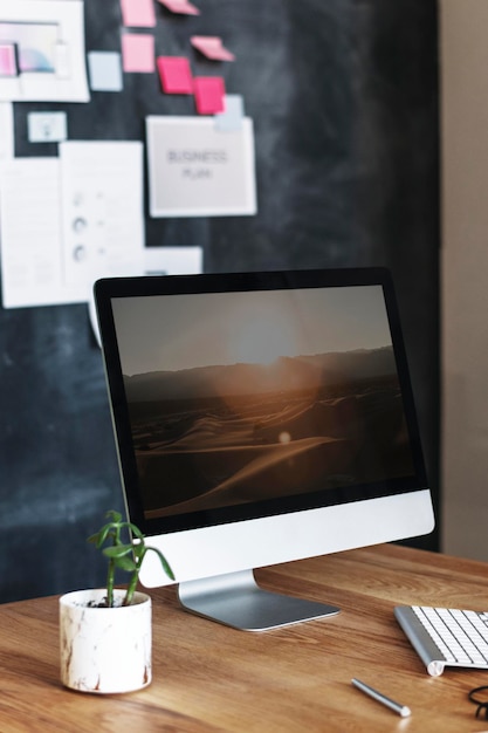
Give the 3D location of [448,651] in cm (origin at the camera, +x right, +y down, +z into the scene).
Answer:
(25, 35, 136)

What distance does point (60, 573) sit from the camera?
8.00ft

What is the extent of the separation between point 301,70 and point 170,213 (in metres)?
0.54

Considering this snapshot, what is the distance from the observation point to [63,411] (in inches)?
95.1

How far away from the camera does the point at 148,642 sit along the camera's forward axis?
127cm

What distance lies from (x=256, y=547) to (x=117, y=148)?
48.2 inches

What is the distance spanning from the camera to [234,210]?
266 cm

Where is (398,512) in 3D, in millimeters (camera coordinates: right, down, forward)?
(239, 225, 1695)

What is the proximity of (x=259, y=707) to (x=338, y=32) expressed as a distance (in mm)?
2018

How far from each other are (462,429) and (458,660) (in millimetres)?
1647

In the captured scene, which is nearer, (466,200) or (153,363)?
(153,363)

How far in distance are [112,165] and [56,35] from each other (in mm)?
301

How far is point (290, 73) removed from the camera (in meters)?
2.74

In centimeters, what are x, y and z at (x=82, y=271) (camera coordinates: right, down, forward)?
(-36, -21, 244)

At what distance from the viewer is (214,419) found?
1531 millimetres

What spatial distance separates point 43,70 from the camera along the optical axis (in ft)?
7.68

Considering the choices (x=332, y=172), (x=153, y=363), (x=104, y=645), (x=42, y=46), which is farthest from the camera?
(x=332, y=172)

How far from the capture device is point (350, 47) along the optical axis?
282 centimetres

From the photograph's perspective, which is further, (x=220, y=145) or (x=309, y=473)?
(x=220, y=145)

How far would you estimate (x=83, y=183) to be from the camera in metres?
2.43

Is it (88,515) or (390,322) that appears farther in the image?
(88,515)

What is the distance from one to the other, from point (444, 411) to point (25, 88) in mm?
1406

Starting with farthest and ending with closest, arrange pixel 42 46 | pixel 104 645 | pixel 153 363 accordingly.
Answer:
pixel 42 46 → pixel 153 363 → pixel 104 645
